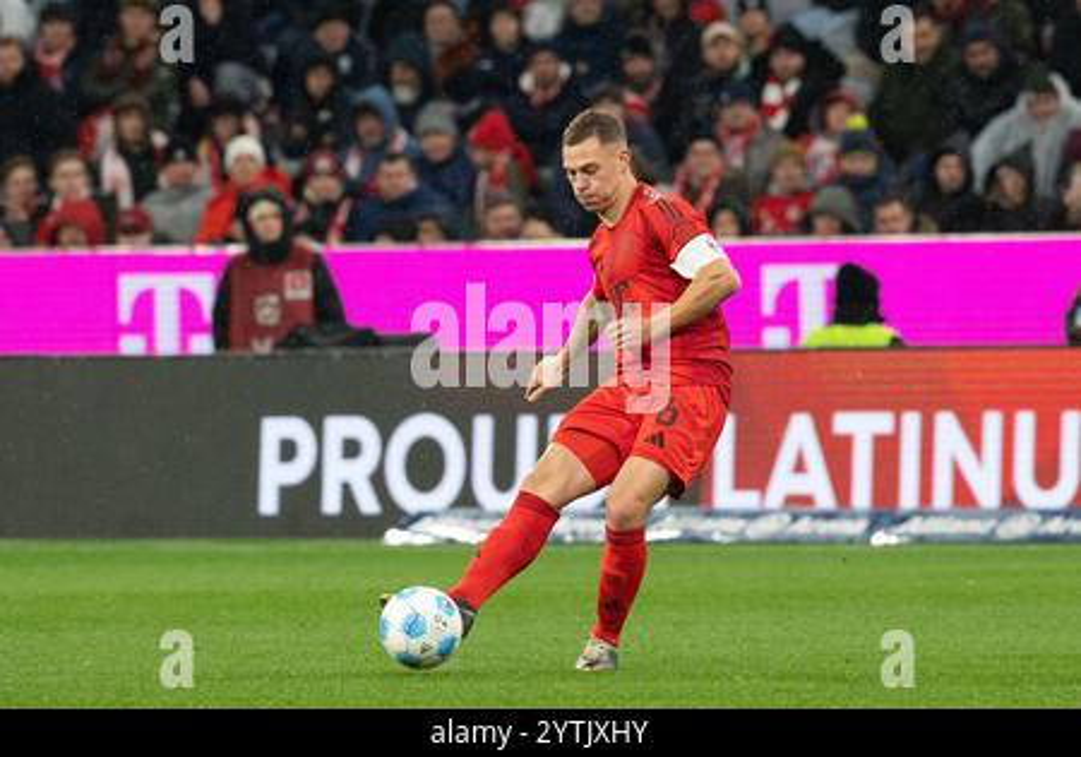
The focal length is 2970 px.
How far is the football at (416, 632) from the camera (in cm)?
1058.6
